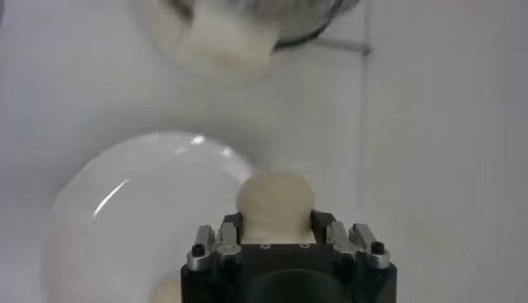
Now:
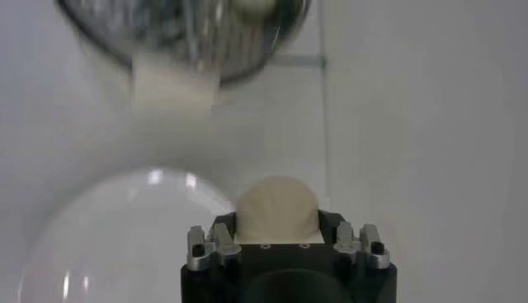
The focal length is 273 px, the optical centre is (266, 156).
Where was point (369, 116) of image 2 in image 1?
[412, 107]
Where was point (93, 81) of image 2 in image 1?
[136, 33]
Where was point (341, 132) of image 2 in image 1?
[377, 123]
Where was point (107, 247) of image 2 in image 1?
[130, 204]
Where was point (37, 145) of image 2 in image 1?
[74, 89]
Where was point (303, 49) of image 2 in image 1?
[347, 34]
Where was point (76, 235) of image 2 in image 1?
[101, 185]
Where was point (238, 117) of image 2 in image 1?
[275, 92]
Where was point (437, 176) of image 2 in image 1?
[489, 172]
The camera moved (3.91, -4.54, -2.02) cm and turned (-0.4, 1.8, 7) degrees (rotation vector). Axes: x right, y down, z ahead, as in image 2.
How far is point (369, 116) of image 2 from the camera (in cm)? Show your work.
In image 1: (412, 107)
Lens distortion: small
Corrected for the turn = (412, 107) rotated by (0.4, -1.8, -7) degrees = (394, 89)
Shift in y = 89 − 116 = -27 px
Pixels from centre = 89 − 156 = -67 px
Depth = (focal length × move down − pixels from centre × move ahead) ÷ shift = (273 × (-4.54) − (-67) × (-2.02)) ÷ (-27) = (-1239.42 − 135.34) ÷ (-27) = -1374.76 ÷ (-27) = 50.9 cm
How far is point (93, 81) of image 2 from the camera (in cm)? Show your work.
In image 1: (136, 33)
Lens distortion: small
Corrected for the turn = (136, 33) rotated by (0.4, -1.8, -7) degrees = (110, 46)
Shift in y = 46 − 81 = -35 px
Pixels from centre = 46 − 156 = -110 px
Depth = (focal length × move down − pixels from centre × move ahead) ÷ shift = (273 × (-4.54) − (-110) × (-2.02)) ÷ (-35) = (-1239.42 − 222.2) ÷ (-35) = -1461.62 ÷ (-35) = 41.8 cm
